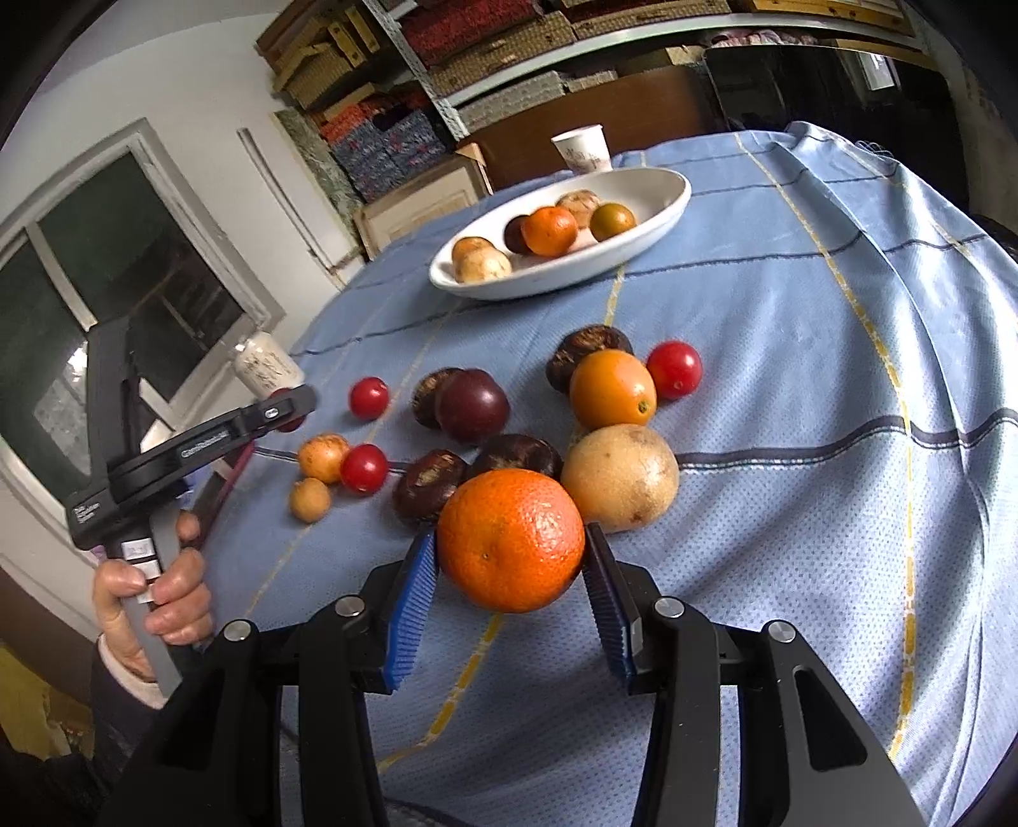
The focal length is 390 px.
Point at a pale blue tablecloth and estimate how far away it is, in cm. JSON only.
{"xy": [794, 331], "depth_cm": 15.9}
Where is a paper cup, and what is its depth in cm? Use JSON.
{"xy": [583, 147], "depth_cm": 41.0}
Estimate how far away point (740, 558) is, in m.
0.108
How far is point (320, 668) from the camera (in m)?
0.055
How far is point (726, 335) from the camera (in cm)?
18.0
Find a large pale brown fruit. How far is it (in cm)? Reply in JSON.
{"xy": [620, 478], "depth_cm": 12.7}
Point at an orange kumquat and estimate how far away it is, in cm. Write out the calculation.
Pixel: (612, 388)
Opposite edges: (569, 394), (653, 383)
Size in the image = √((653 - 569)² + (394 - 383)²) = 85 px
Physical size ≈ 3.6 cm
Depth = focal length · physical size / size in the image = 390 · 3.6 / 85 = 16.5 cm
